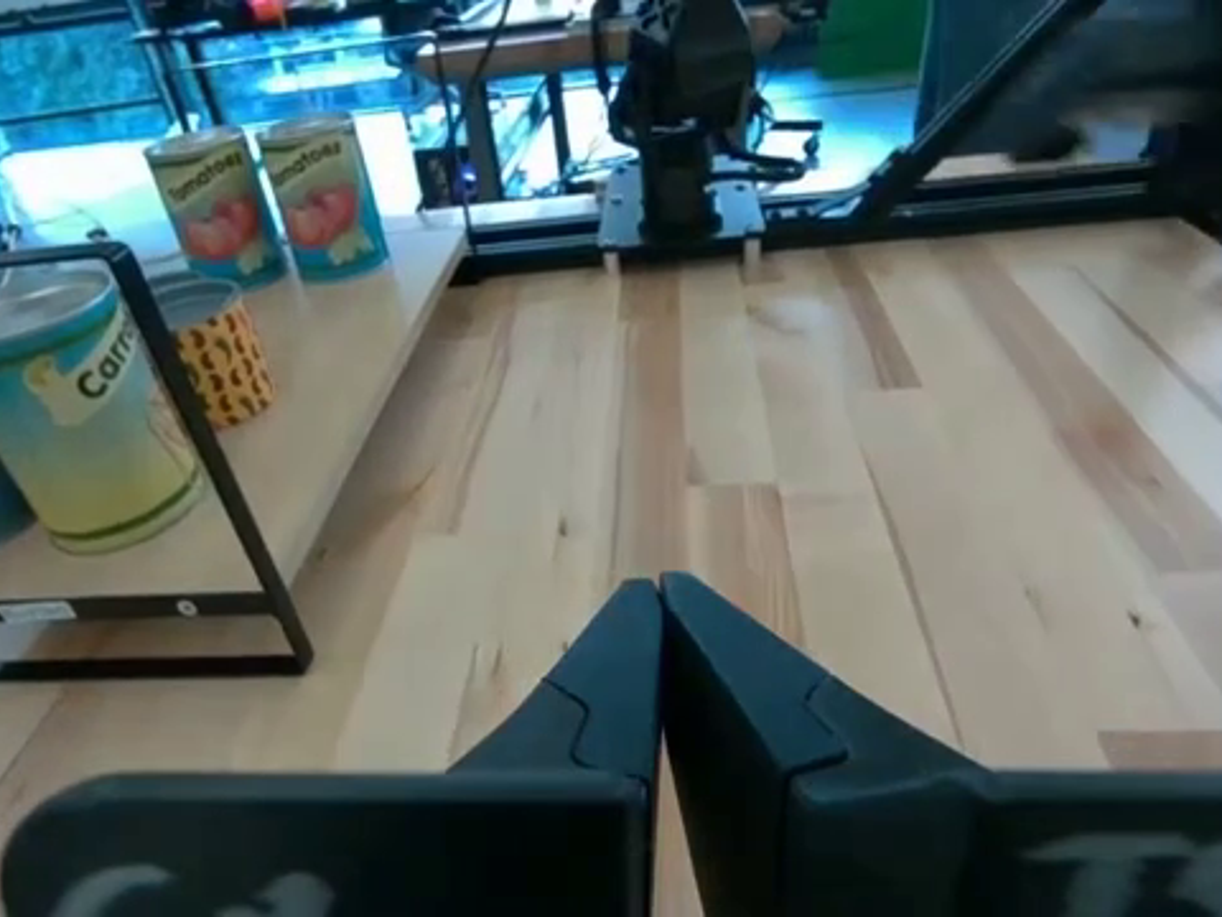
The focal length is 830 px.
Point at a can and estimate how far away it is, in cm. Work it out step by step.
Pixel: (39, 345)
Endpoints: (7, 285), (130, 543)
Span in pixels = √((130 - 7)² + (543 - 285)²) = 286 px
Physical span ≈ 11.1 cm
Depth = focal length · physical span / span in pixels = 830 · 11.1 / 286 = 32.2 cm
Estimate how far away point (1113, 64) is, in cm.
23.2
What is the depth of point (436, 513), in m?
0.42
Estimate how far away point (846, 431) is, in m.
0.43
